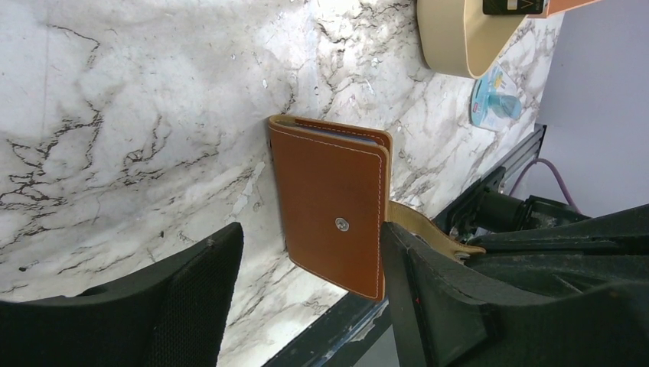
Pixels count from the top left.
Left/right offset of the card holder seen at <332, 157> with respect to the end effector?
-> 1.0 cm to the right
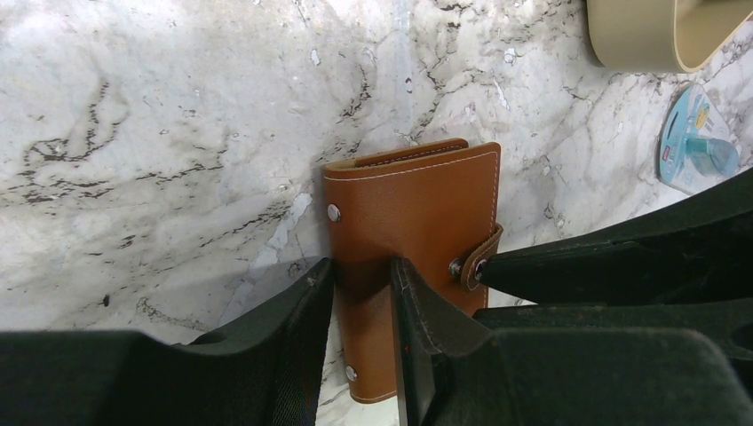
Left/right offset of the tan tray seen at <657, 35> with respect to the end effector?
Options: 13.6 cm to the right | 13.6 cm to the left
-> 13.6 cm to the right
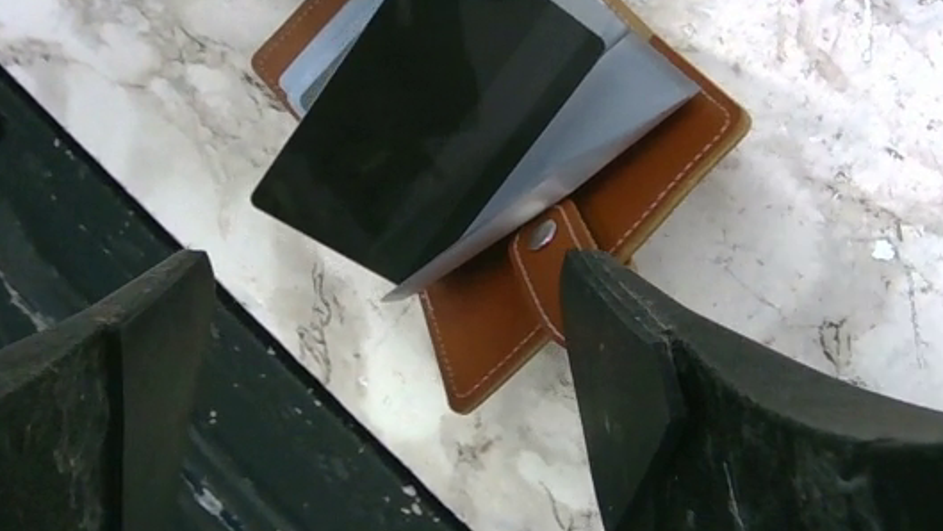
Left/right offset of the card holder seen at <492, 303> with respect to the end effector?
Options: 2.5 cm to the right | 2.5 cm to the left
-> 2.5 cm to the right
